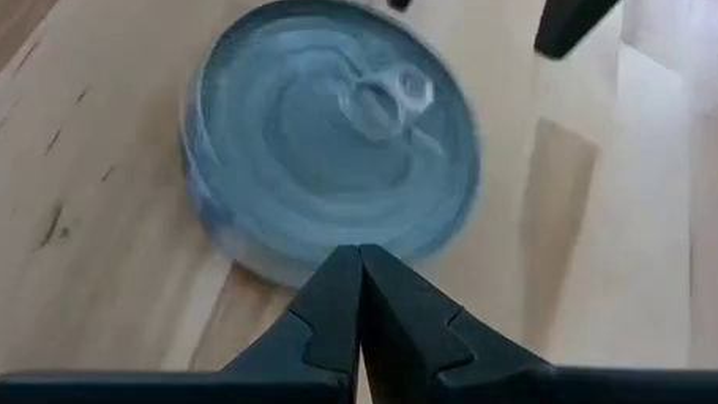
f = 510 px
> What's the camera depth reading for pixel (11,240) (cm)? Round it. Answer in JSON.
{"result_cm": 13}
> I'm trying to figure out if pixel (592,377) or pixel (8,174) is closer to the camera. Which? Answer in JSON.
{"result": "pixel (592,377)"}
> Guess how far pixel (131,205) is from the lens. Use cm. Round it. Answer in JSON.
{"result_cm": 15}
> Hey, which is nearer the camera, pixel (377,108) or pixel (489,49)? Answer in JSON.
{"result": "pixel (377,108)"}
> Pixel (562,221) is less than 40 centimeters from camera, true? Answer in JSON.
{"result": true}
